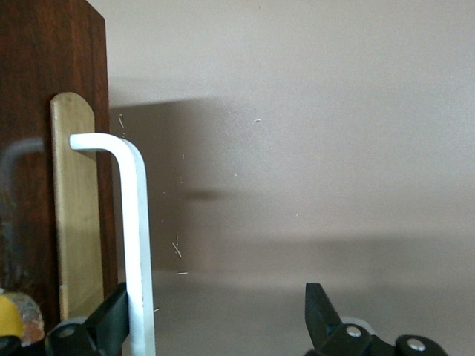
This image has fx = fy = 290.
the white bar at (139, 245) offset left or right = 1.5 inches to the left.
